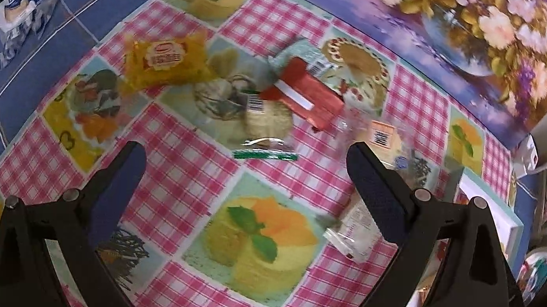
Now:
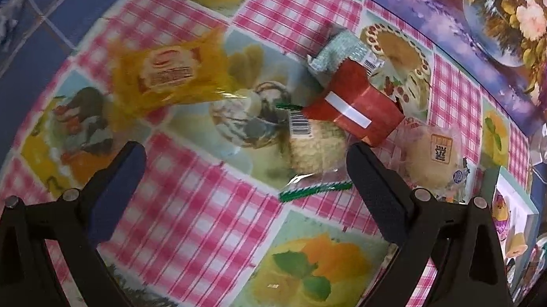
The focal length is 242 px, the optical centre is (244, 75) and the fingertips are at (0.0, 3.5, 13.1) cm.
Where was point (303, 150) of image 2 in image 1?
[255, 122]
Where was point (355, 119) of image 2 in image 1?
[299, 102]
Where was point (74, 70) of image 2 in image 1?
[96, 57]
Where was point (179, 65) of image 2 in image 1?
[172, 52]
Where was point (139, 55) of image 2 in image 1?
[146, 45]
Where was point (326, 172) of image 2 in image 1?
[273, 141]
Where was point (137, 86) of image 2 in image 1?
[142, 65]
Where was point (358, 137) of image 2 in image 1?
[303, 117]
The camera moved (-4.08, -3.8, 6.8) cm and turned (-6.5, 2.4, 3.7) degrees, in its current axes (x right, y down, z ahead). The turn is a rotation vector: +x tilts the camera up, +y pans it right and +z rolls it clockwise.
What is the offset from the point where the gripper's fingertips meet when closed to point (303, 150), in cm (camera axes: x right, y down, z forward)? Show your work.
Same point in image 1: (255, 122)
Lens distortion: small
Corrected for the turn = (255, 122) rotated by (6.5, -2.4, -3.7) degrees = (247, 94)
Disparity in x = 247 - 303 = -56 px
Pixels from centre = 247 - 244 = 3 px
Depth = (focal length * move right - pixels from centre * move ahead) / disparity = (242 * (-4.08) - 3 * 6.8) / (-56) = (-987.36 - 20.4) / (-56) = -1007.76 / (-56) = 18.0 cm
Right of the camera ~ 4.6 cm
Down from the camera ~ 6.0 cm
Offset = (right, down, depth) - fingertips = (4.6, 6.0, 18.0) - (0.0, 3.5, 13.1) = (4.6, 2.5, 4.9) cm
Would the fingertips close on that exact spot? no
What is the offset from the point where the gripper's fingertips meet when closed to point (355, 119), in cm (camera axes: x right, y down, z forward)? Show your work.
Same point in image 1: (299, 102)
Lens distortion: too large to triangulate
Depth ~ 16.9 cm
Right of the camera ~ 8.4 cm
Down from the camera ~ 3.4 cm
Offset = (right, down, depth) - fingertips = (8.4, 3.4, 16.9) - (0.0, 3.5, 13.1) = (8.4, -0.1, 3.8) cm
Would the fingertips close on that exact spot? no
